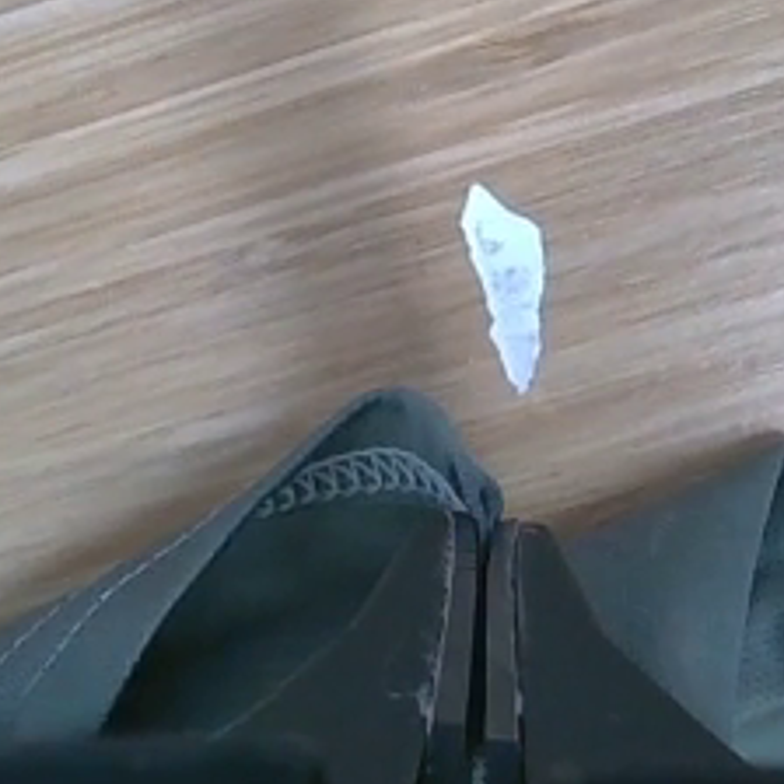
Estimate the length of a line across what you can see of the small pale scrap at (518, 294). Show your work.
True span ≈ 2.5 cm
Endpoints: (491, 193), (537, 365)
Span in pixels = √((537 − 491)² + (365 − 193)²) = 178 px
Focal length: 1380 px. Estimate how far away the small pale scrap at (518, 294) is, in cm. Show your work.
Distance from the camera = focal length × true span / span in pixels = 1380 × 2.5 / 178 = 19.4 cm
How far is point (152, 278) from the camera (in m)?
0.194
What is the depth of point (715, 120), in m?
0.188
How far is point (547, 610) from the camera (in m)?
0.111
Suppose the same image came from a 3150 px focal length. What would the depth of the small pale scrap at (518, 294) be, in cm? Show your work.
Distance from the camera = focal length × true span / span in pixels = 3150 × 2.5 / 178 = 44.2 cm
